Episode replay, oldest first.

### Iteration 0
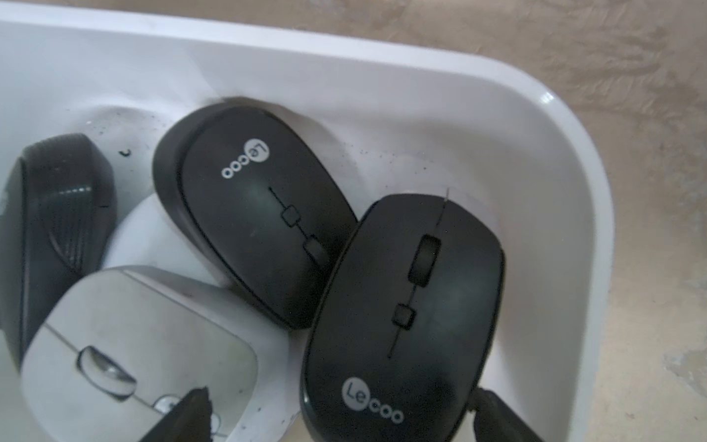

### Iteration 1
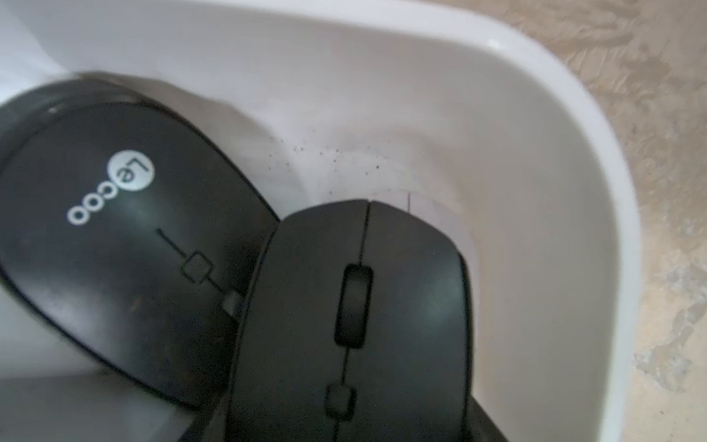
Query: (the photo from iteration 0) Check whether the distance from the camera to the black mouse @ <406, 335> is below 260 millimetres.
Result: yes
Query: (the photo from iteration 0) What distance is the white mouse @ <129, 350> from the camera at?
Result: Around 112 millimetres.
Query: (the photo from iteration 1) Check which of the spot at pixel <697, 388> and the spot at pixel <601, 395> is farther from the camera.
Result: the spot at pixel <697, 388>
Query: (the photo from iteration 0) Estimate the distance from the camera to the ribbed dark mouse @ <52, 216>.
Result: Somewhere near 125 millimetres.
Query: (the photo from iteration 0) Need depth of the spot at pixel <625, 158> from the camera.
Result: Approximately 168 millimetres.
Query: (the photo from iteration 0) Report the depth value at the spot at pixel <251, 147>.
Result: 130 millimetres.
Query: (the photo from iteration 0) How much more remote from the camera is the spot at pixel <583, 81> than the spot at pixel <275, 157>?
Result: 34 millimetres.
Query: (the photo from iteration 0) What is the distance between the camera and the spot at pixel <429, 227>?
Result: 121 millimetres from the camera.
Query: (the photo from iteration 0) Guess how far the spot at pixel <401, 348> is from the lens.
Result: Estimated at 109 millimetres.
